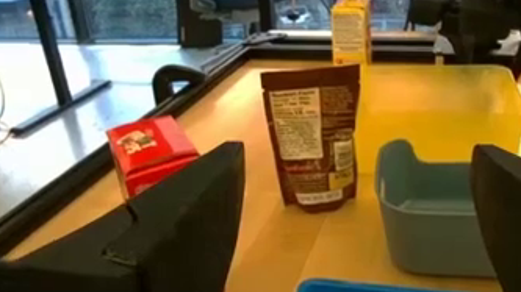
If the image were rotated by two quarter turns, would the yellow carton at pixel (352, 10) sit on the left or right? Left
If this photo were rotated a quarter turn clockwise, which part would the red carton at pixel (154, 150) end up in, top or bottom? Top
